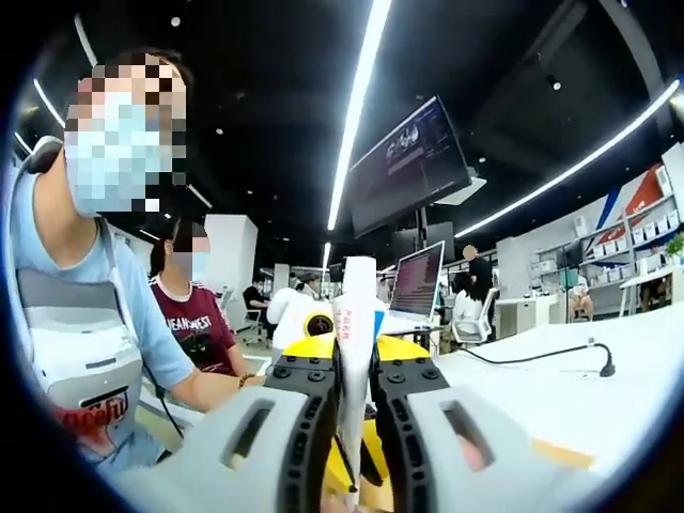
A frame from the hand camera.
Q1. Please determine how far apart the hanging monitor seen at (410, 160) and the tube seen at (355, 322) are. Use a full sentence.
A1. The direct distance between the hanging monitor seen at (410, 160) and the tube seen at (355, 322) works out to 77.1 centimetres.

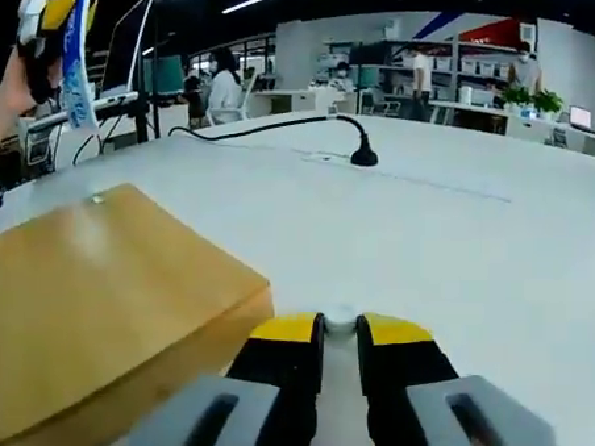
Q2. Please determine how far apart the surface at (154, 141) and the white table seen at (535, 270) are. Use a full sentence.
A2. The direct distance between the surface at (154, 141) and the white table seen at (535, 270) works out to 76.4 centimetres.

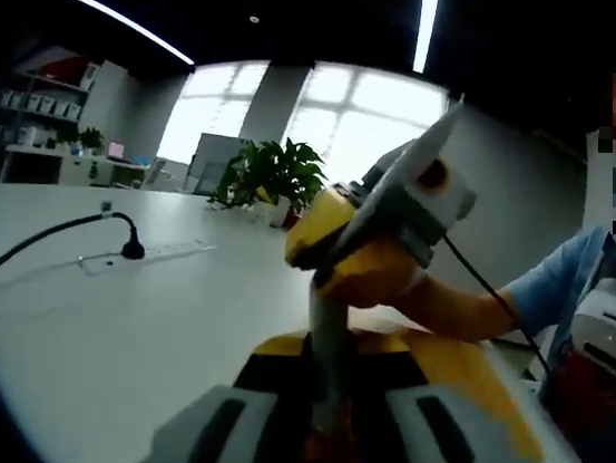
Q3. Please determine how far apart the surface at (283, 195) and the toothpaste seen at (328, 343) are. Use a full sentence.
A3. The direct distance between the surface at (283, 195) and the toothpaste seen at (328, 343) works out to 83.1 centimetres.

